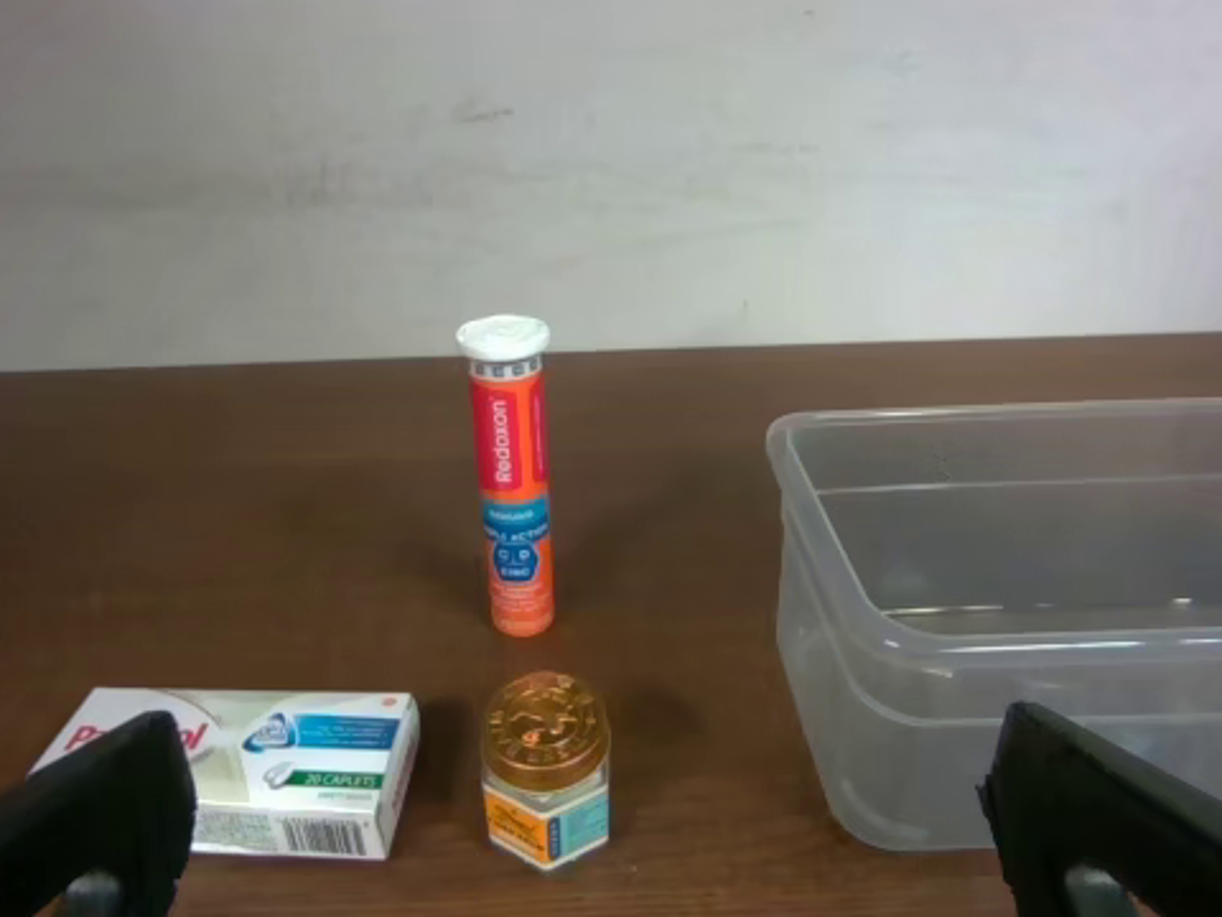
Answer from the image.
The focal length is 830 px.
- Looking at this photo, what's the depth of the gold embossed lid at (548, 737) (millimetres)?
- Approx. 246 mm
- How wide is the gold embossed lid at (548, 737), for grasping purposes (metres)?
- Approx. 0.038 m
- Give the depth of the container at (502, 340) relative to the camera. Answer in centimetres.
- Approx. 29.0 cm
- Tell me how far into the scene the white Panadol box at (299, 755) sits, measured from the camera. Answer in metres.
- Approx. 0.266 m
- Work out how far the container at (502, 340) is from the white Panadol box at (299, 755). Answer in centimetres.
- Approx. 15.3 cm
